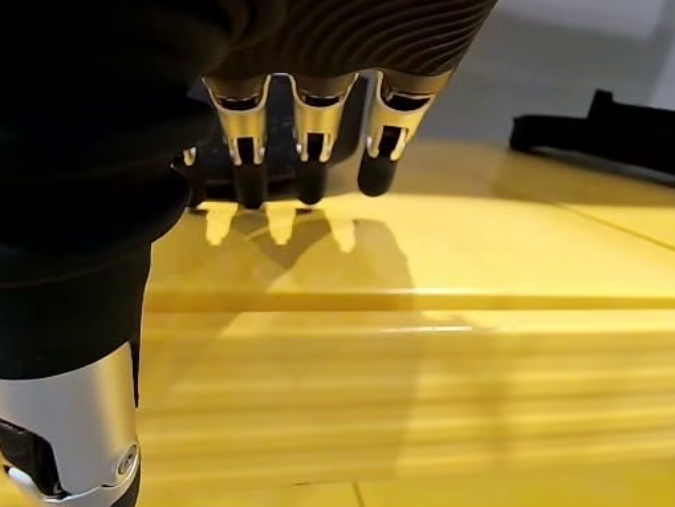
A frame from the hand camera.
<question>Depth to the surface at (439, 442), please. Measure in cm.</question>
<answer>Measured from the camera, the surface at (439, 442) is 13.4cm away.</answer>
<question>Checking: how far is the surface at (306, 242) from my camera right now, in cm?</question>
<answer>Measured from the camera, the surface at (306, 242) is 16.7cm away.</answer>
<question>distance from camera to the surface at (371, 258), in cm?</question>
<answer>The depth of the surface at (371, 258) is 15.7cm.</answer>
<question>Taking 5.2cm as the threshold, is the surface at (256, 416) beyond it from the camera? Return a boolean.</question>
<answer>true</answer>
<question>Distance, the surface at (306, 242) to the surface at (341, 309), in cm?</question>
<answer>The surface at (306, 242) and the surface at (341, 309) sit about 4.8cm from each other.</answer>
